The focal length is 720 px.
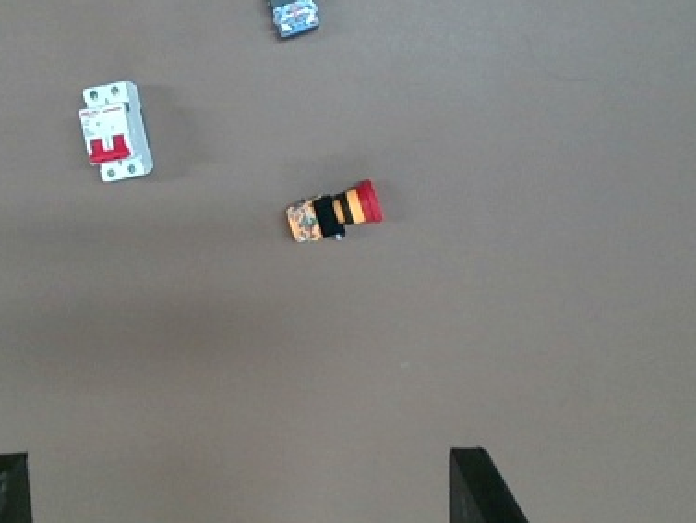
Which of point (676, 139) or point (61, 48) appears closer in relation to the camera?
point (61, 48)

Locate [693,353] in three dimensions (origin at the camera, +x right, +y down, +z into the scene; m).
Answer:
(0.311, 0.082, 0.681)

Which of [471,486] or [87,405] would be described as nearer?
[471,486]

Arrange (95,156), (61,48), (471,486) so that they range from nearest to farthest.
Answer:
(471,486), (95,156), (61,48)

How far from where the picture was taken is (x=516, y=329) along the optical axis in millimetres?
664

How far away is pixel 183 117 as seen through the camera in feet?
1.97

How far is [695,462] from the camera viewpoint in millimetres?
704

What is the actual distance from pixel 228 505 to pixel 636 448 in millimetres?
383

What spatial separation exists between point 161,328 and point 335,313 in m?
0.16

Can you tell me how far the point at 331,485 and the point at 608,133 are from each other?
0.40 meters

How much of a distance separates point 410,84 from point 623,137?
19.0cm

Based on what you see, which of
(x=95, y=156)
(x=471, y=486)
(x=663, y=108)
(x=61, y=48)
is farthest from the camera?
(x=663, y=108)

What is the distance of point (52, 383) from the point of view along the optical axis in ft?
2.12

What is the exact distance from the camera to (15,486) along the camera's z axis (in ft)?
0.46

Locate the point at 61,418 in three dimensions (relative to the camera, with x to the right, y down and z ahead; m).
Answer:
(-0.266, 0.146, 0.655)

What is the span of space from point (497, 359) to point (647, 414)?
14.9 centimetres

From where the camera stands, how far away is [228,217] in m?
0.62

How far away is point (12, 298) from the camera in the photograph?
0.63 metres

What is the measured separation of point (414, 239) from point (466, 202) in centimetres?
5.5

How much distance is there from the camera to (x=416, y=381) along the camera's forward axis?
669mm

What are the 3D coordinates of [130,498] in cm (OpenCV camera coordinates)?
(-20.6, 22.2, 67.7)

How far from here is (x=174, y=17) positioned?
1.909ft

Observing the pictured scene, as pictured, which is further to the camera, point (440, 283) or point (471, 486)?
point (440, 283)
